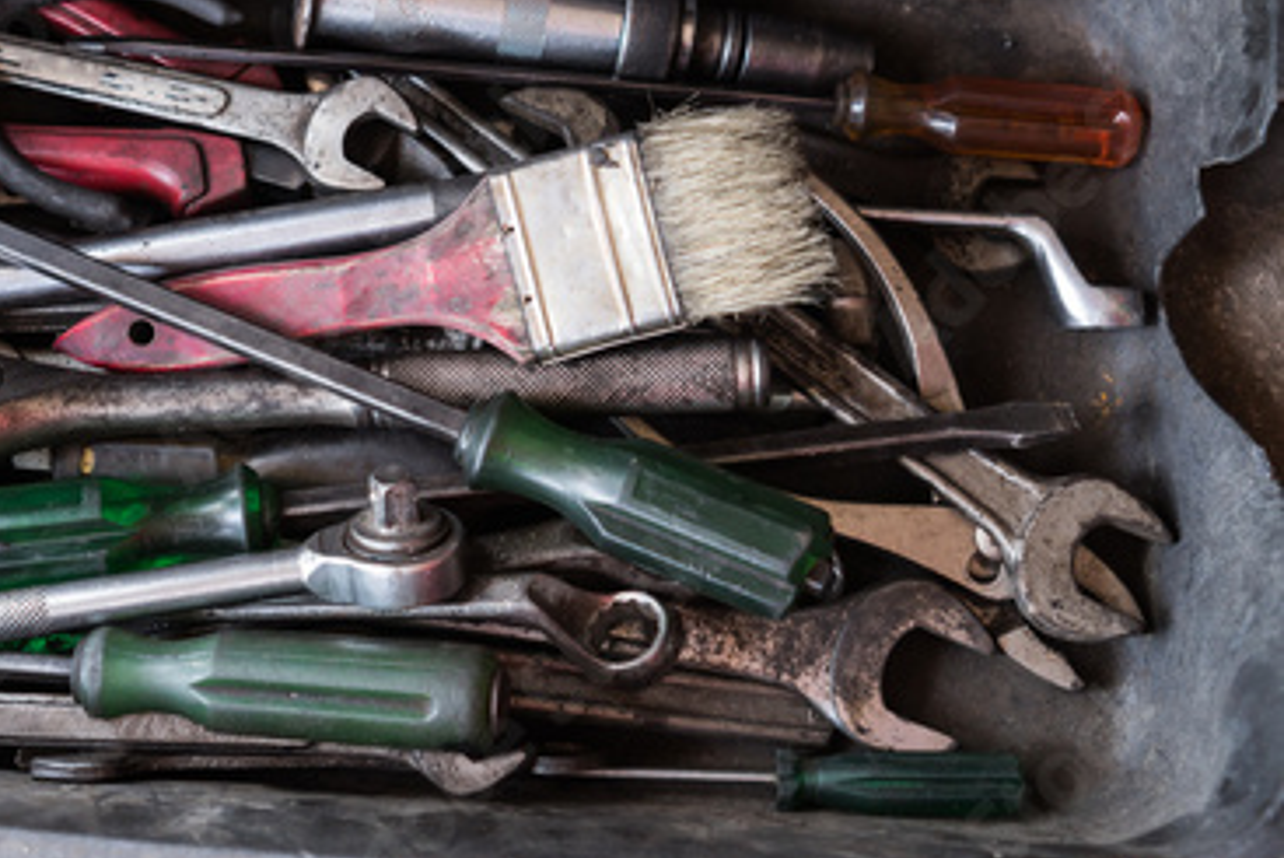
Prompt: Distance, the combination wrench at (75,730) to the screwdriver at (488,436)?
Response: ~5.1 in

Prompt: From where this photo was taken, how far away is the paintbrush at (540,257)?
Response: The depth is 24.0 in.

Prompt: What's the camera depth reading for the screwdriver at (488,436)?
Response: That's 22.7 in.

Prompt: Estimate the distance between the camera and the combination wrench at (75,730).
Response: 23.2 in or so.

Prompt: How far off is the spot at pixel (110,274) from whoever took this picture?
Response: Roughly 24.4 in.

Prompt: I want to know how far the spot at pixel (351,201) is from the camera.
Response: About 24.9 in from the camera.

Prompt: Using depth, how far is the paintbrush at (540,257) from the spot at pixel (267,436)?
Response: It's about 3.6 in.

